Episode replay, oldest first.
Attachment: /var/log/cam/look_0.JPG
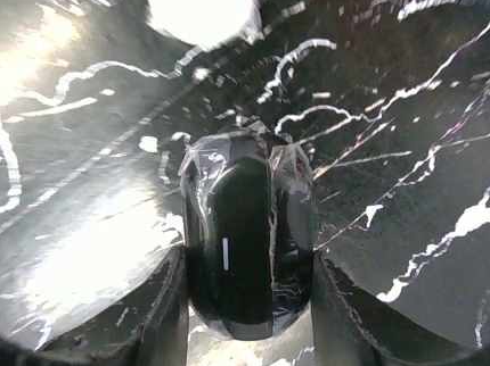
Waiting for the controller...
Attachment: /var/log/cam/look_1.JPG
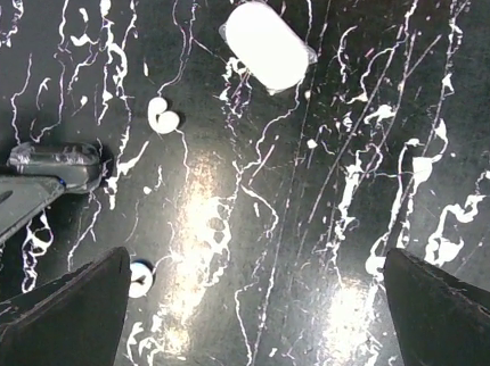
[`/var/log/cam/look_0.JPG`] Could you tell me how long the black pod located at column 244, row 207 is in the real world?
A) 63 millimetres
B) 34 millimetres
A
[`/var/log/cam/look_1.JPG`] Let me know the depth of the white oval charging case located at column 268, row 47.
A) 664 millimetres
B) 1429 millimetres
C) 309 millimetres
C
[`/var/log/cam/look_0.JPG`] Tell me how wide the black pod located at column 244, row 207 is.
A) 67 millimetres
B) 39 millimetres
B
